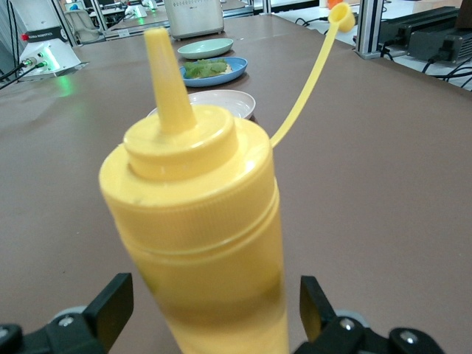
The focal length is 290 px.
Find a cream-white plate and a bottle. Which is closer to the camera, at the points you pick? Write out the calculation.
Cream-white plate: pixel (238, 102), depth ≈ 54.5 cm
Bottle: pixel (189, 188), depth ≈ 8.0 cm
Compare the depths: 8.0 < 54.5
Closer to the camera: bottle
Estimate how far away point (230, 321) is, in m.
0.113
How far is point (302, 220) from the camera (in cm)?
29.0
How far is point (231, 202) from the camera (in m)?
0.082
